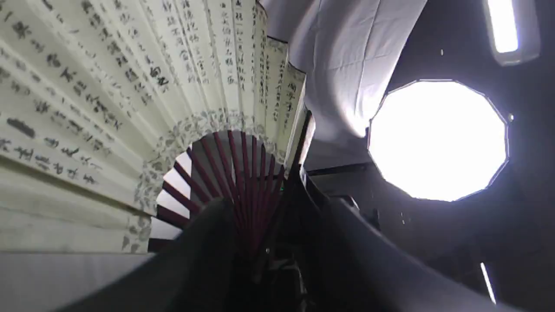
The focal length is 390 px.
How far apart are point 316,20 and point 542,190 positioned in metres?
2.932

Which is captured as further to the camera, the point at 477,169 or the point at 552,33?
the point at 552,33

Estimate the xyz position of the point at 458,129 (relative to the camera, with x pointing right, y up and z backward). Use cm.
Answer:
(123.6, 2.5, -262.0)

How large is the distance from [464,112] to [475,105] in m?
0.086

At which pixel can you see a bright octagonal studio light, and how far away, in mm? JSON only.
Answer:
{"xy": [437, 138], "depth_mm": 2651}

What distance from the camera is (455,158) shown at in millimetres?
2597

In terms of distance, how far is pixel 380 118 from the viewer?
2.800 meters

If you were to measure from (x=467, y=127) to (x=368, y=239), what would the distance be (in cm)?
281.6

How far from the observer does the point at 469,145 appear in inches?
101.67

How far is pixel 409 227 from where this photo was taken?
447.3cm

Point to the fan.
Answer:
(109, 86)

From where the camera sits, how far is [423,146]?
8.757 feet

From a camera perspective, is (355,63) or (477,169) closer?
(355,63)

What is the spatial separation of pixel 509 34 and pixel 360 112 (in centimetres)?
243.1

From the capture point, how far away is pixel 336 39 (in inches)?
74.20

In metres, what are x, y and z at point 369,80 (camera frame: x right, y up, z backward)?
(0.566, 0.306, -2.290)

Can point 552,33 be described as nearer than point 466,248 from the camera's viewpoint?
Yes

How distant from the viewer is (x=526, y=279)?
3680 mm

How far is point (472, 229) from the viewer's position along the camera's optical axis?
4.308 meters
